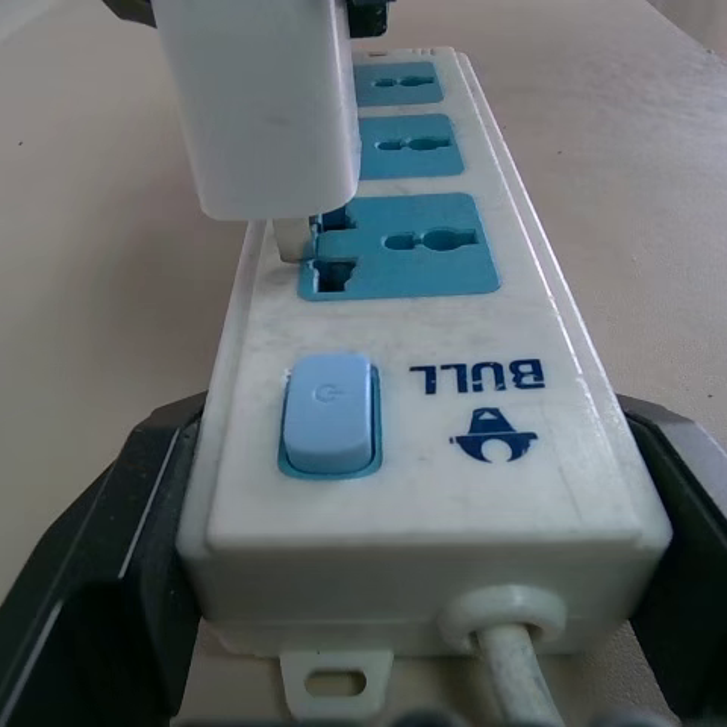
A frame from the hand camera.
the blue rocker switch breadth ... 1 cm
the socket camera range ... 11 cm
